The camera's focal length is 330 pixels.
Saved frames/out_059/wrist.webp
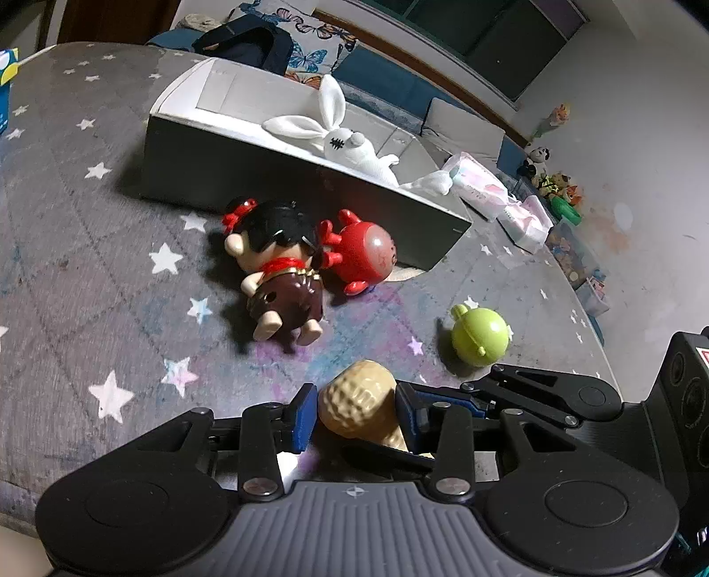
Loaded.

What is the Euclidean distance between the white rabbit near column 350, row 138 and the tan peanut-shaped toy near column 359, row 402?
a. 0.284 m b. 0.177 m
a
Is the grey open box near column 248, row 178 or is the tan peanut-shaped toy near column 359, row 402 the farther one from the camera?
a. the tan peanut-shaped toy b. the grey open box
b
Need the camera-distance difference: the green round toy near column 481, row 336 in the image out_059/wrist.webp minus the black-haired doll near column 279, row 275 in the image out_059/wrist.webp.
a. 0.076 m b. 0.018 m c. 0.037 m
a
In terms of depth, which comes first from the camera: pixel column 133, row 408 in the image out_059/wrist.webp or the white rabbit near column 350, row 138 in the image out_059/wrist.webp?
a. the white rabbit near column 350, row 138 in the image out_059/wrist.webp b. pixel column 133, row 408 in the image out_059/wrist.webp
b
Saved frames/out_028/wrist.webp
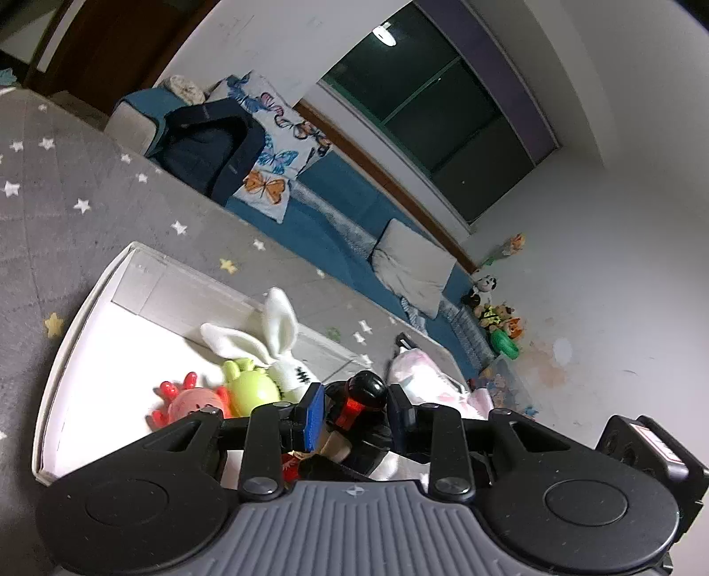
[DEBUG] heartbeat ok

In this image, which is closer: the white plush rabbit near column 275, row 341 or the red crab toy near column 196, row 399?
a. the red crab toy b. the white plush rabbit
a
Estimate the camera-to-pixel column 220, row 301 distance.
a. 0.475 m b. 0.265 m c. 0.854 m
b
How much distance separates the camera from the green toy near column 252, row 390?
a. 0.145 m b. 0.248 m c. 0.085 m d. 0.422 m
b
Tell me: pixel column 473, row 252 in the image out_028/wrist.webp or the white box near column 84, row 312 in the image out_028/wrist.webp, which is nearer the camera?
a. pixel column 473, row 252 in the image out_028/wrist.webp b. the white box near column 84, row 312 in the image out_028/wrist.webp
b
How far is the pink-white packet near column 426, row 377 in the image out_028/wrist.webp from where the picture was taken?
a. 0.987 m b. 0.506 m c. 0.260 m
b
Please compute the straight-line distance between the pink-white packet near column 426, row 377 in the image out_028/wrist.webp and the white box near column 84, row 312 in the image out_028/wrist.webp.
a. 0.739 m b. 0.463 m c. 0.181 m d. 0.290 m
b
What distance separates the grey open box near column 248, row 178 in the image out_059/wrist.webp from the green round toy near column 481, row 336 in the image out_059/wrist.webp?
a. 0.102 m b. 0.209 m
b
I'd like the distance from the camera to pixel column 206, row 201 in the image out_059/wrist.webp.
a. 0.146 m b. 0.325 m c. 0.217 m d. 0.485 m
c
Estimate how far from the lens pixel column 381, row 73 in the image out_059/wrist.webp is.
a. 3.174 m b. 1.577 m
b
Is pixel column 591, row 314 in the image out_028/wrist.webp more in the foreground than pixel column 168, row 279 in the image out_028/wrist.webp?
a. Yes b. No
b
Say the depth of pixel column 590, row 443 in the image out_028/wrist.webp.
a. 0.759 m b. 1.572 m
b
